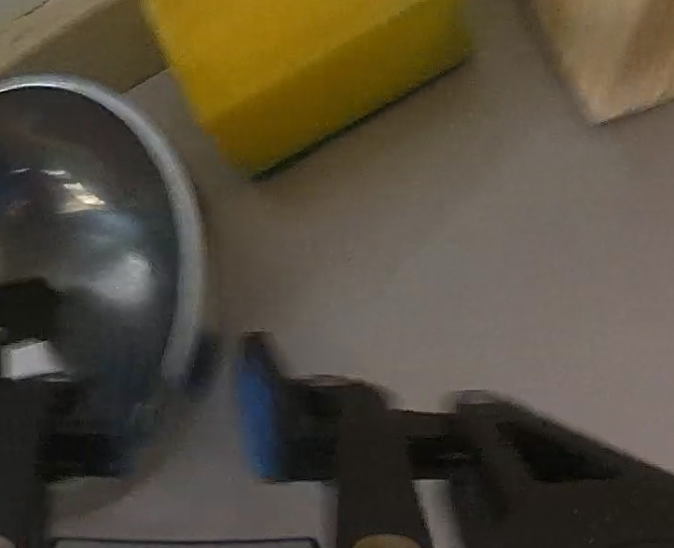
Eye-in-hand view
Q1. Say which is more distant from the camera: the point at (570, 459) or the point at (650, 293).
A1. The point at (650, 293).

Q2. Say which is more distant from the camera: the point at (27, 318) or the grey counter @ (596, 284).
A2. The grey counter @ (596, 284).

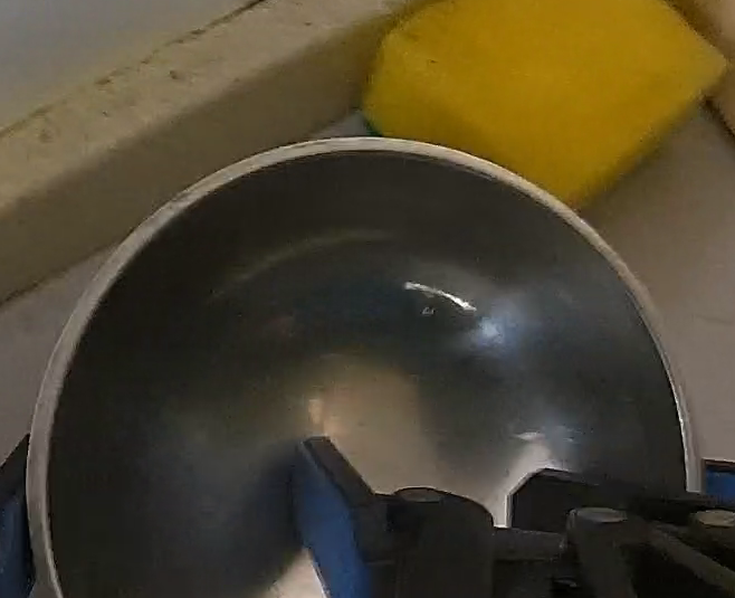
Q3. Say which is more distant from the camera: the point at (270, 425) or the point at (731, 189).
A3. The point at (731, 189).

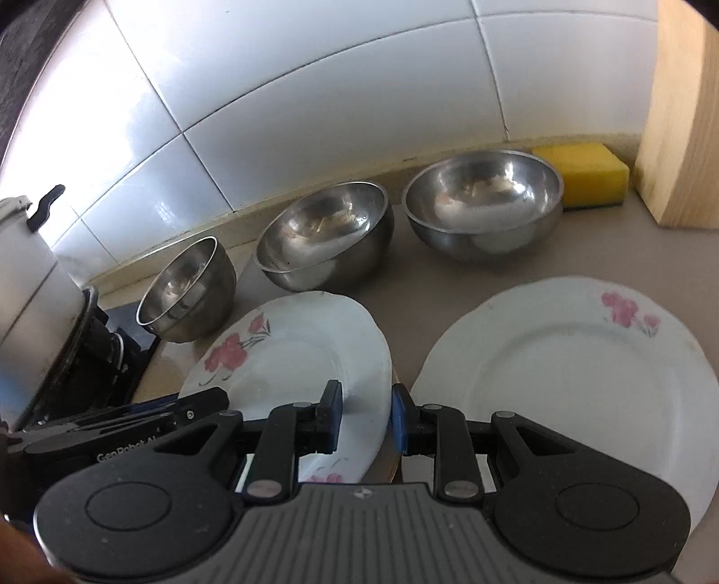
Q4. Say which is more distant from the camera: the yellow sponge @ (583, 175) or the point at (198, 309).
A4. The point at (198, 309).

